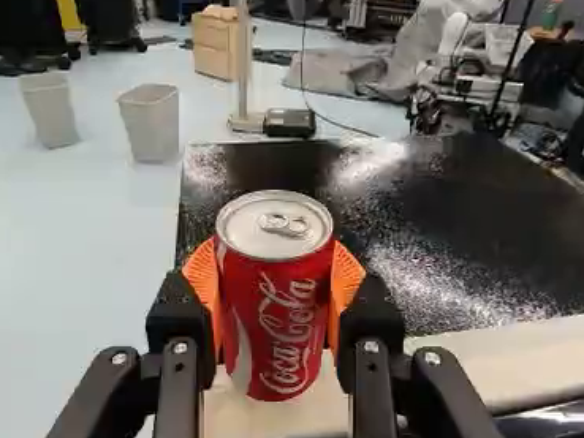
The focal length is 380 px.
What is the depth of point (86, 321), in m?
1.207
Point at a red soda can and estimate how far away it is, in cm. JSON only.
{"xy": [277, 320], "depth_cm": 18.5}
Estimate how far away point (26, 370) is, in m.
1.054
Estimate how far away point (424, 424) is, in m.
0.116
